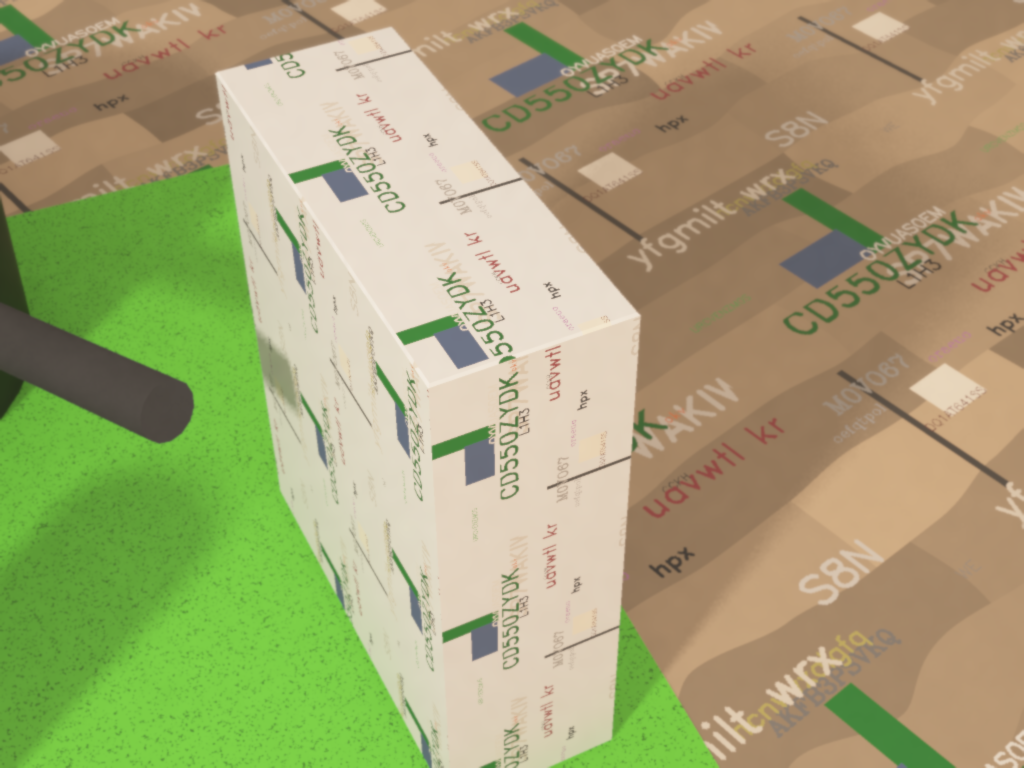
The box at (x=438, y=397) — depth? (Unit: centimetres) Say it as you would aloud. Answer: Forty-one centimetres.
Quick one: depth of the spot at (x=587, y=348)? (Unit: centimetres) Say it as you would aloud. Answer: Forty-three centimetres.
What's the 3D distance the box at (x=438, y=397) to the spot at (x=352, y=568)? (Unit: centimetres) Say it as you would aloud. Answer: Eighteen centimetres.
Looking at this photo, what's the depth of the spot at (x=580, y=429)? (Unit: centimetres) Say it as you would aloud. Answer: Forty-five centimetres.
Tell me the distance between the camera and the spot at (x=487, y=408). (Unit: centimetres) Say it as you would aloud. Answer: Forty-three centimetres.
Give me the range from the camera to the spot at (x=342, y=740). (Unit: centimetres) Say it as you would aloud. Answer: Fifty-seven centimetres.
